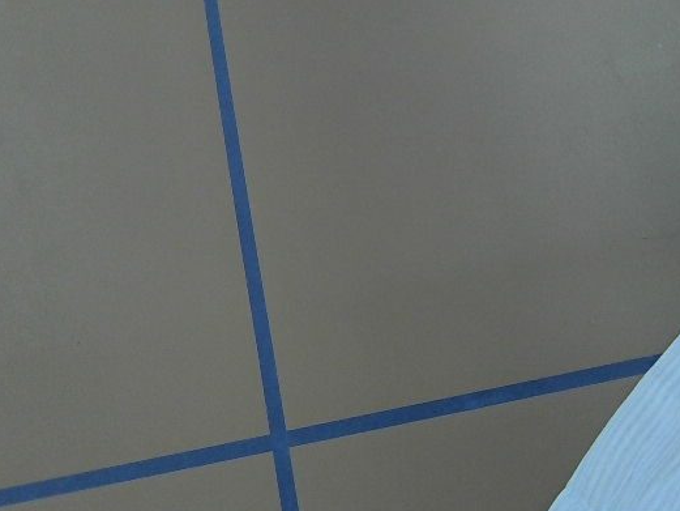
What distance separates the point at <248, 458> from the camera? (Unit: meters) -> 0.365 m
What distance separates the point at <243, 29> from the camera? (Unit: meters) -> 0.461 m
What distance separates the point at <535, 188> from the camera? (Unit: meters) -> 0.412 m
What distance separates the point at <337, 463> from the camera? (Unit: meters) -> 0.362 m
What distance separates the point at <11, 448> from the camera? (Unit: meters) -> 0.372 m
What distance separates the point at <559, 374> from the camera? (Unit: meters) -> 0.373 m
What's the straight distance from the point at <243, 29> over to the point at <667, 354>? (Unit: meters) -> 0.370 m
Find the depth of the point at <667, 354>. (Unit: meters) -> 0.372 m
